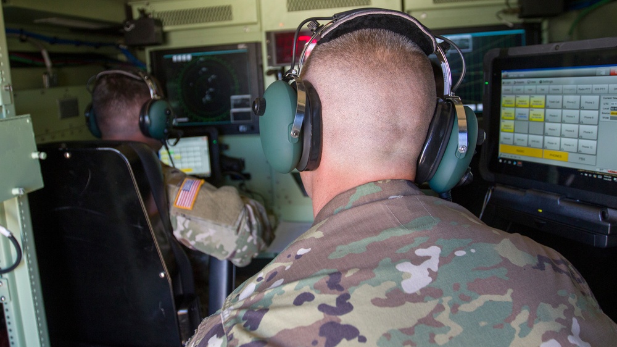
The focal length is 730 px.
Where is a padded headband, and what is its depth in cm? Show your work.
Pixel: (380, 22)
Edge pixels: (324, 28), (432, 34)
Span in the image = √((432 − 324)² + (34 − 28)²) = 108 px
Actual span ≈ 12.2 cm
Depth = focal length × actual span ÷ span in the image = 730 × 12.2 ÷ 108 = 82.5 cm
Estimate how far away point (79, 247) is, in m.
1.15
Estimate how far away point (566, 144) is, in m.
0.98
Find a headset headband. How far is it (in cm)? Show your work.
Pixel: (391, 25)
Edge pixels: (301, 23), (464, 76)
Span in the image = √((464 − 301)² + (76 − 23)²) = 171 px
Actual span ≈ 19.5 cm
Depth = focal length × actual span ÷ span in the image = 730 × 19.5 ÷ 171 = 83.2 cm
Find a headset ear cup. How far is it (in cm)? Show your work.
Pixel: (280, 126)
Edge pixels: (279, 81), (281, 172)
Span in the image = √((281 − 279)² + (172 − 81)²) = 91 px
Actual span ≈ 10.3 cm
Depth = focal length × actual span ÷ span in the image = 730 × 10.3 ÷ 91 = 82.6 cm
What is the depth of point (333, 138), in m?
0.81
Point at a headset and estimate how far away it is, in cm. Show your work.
Pixel: (305, 106)
Edge pixels: (256, 99), (475, 117)
Span in the image = √((475 − 256)² + (117 − 99)²) = 220 px
Actual span ≈ 24.7 cm
Depth = focal length × actual span ÷ span in the image = 730 × 24.7 ÷ 220 = 82.0 cm
